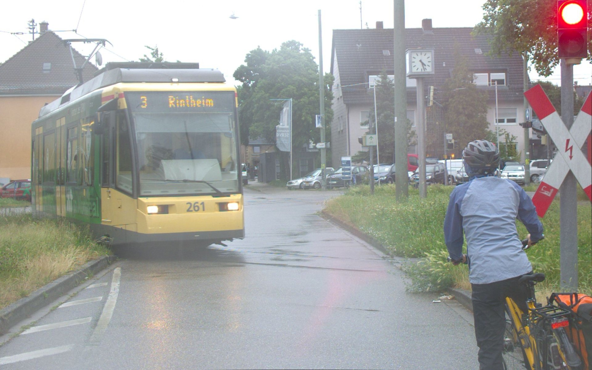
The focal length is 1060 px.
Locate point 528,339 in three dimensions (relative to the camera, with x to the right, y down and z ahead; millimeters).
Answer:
(1365, 912, 6143)

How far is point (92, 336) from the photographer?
9.39 m

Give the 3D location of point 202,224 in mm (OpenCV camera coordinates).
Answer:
(-1503, 695, 17271)

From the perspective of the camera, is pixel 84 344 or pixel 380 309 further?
pixel 380 309

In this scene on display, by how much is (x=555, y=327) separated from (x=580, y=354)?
0.18 m

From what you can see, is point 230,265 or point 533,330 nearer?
point 533,330

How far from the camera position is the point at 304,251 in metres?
18.6

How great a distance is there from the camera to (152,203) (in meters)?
17.2

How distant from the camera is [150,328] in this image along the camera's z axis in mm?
9757

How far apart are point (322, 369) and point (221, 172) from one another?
33.3 ft

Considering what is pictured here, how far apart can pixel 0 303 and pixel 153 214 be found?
6766 millimetres

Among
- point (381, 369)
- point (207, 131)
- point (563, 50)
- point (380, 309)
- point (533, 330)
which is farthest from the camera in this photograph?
point (563, 50)

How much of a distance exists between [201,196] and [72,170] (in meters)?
8.64

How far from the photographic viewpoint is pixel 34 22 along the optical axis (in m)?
8.76

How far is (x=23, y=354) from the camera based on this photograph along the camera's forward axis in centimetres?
872

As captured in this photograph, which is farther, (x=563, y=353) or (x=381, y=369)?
(x=381, y=369)

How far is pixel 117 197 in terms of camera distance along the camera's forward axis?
18.0m

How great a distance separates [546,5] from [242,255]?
18.2 meters

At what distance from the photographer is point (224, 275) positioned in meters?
14.7

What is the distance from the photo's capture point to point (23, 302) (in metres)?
10.9

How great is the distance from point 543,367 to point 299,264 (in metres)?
10.2

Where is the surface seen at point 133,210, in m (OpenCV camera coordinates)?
(-2.66, 0.49, 17.49)

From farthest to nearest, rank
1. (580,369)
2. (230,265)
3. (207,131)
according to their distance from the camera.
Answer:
(207,131) → (230,265) → (580,369)
